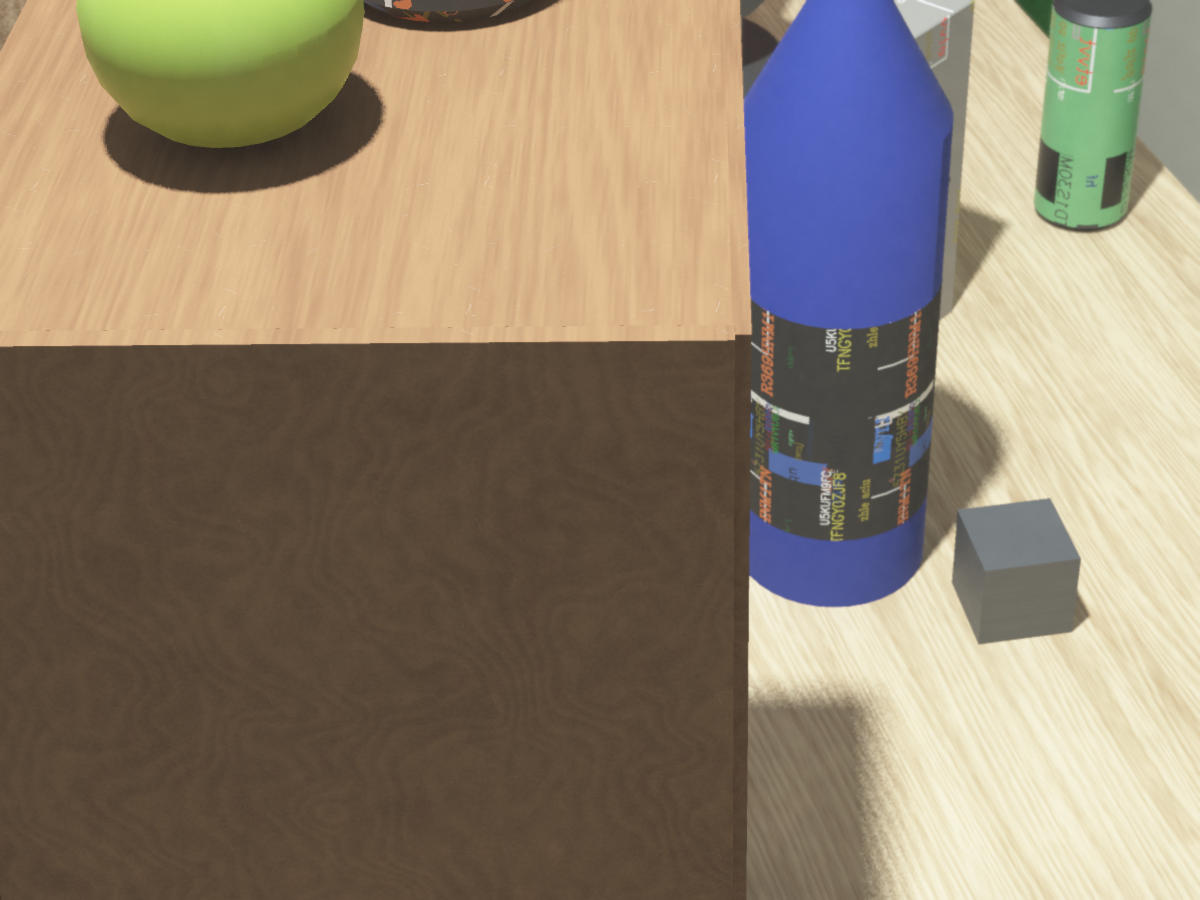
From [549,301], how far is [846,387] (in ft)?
1.626

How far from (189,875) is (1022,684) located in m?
0.512

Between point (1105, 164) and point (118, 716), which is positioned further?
point (1105, 164)

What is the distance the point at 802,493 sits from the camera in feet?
3.287

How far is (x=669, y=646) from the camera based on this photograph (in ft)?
1.701

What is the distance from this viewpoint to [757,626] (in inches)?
40.54

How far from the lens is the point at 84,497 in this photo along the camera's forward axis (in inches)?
19.57

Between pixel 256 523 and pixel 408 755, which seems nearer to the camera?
pixel 256 523

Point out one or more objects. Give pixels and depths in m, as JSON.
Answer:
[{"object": "block", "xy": [1015, 571], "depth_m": 0.992}]

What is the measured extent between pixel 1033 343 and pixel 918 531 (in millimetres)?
204

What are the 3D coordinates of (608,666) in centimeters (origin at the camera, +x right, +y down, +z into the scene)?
(0.2, 5.0, 52.3)

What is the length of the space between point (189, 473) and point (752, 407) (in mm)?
529

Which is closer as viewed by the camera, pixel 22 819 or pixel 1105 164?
pixel 22 819

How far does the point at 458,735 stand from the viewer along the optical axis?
538 mm

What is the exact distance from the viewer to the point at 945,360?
3.906ft

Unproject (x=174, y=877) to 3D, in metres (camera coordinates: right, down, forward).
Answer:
(-0.108, 0.108, 0.572)

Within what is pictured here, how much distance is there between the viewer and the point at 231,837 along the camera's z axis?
0.562 m

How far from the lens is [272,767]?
0.547 m
